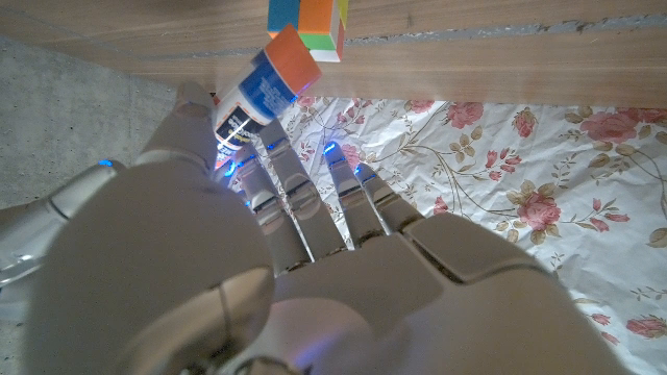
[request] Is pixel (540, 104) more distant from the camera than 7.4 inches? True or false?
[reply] true
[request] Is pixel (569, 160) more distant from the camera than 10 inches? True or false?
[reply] true
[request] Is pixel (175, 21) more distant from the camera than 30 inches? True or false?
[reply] false
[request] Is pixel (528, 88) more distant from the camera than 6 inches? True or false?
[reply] true
